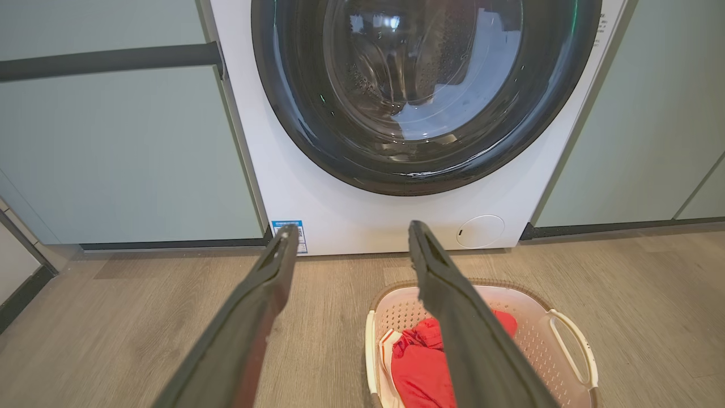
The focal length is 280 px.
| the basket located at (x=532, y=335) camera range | 44.7 centimeters |
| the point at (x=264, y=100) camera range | 44.3 centimeters |
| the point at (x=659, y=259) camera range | 70.5 centimeters |
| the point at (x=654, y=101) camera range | 50.5 centimeters |
